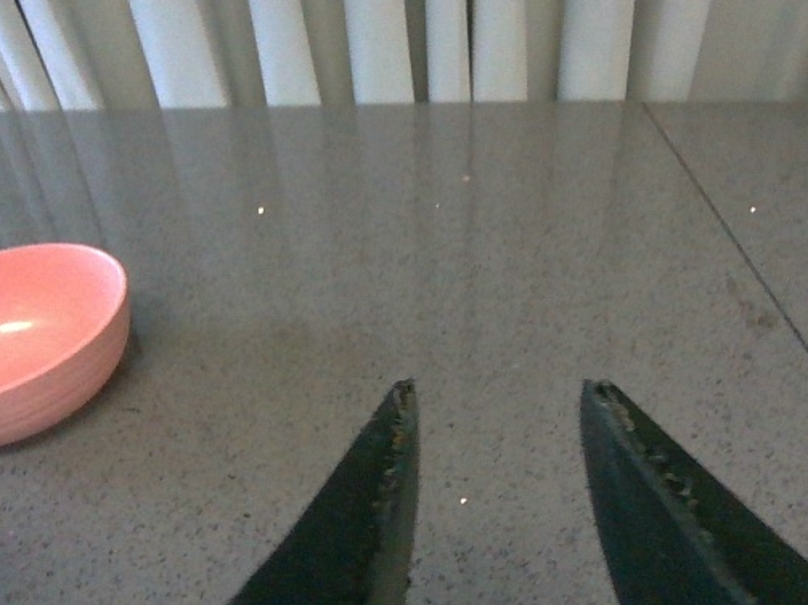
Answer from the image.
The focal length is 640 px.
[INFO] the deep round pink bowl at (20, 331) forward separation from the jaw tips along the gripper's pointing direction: 9.0 inches
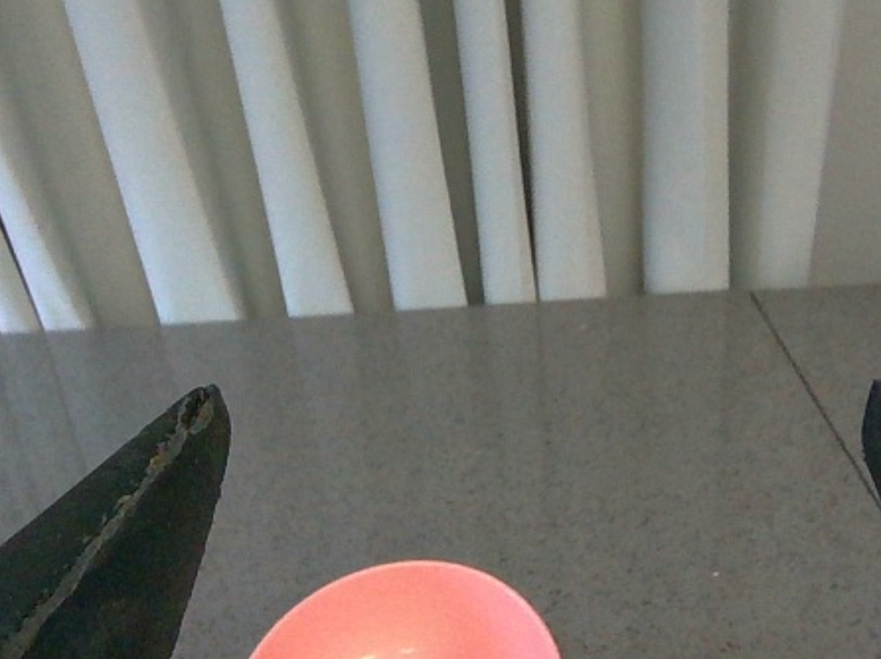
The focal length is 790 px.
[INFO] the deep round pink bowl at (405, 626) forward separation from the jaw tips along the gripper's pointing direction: 6.0 inches
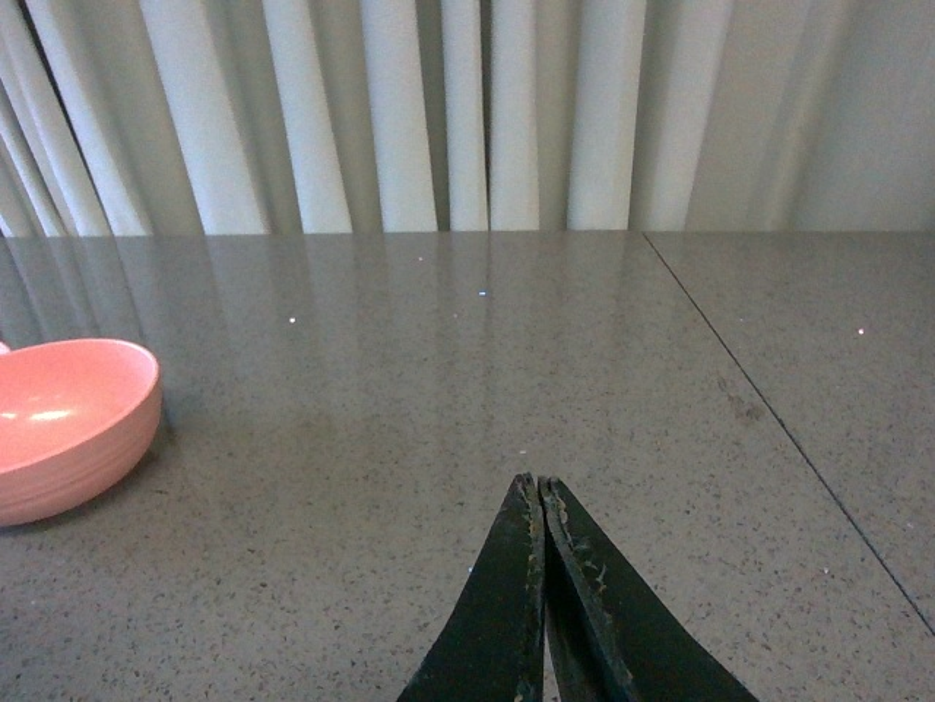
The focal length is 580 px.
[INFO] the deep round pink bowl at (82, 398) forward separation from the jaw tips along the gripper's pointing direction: 9.1 inches
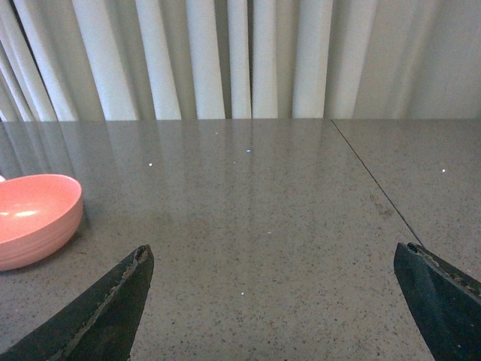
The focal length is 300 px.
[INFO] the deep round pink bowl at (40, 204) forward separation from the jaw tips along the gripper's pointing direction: 9.1 inches
